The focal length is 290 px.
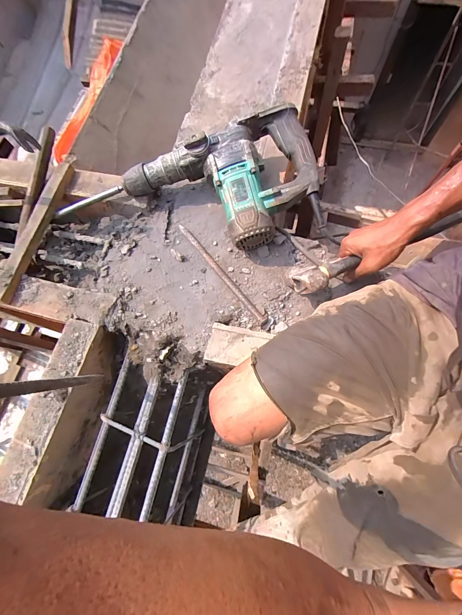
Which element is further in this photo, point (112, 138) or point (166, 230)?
point (112, 138)

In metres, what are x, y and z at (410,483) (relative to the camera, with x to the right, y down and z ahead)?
(0.225, 0.221, 0.359)

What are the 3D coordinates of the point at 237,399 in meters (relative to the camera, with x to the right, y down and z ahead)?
(0.009, 0.129, 0.402)

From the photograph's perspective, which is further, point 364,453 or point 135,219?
point 135,219

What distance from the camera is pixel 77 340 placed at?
1.697 ft

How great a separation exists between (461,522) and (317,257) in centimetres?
43.1

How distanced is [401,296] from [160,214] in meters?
0.48

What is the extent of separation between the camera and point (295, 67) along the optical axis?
0.69 meters

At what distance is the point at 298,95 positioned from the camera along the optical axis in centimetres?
66.9

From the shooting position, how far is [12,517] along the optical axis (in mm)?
100

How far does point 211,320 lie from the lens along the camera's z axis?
0.52 meters

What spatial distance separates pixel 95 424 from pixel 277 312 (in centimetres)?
43.2

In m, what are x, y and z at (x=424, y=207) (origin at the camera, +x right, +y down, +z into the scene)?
(0.270, -0.139, 0.399)

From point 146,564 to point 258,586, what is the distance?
0.05 metres

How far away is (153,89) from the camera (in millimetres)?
944

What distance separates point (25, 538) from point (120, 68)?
1131mm

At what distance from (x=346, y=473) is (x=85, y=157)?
940 millimetres

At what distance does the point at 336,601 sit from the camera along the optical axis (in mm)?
142

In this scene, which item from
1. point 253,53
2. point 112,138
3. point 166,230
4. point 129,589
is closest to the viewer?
point 129,589

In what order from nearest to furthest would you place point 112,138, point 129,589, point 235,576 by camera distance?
point 129,589, point 235,576, point 112,138

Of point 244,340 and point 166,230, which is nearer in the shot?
point 244,340

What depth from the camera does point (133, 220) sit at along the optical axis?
63.6 cm

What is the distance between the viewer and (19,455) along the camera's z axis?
0.46m
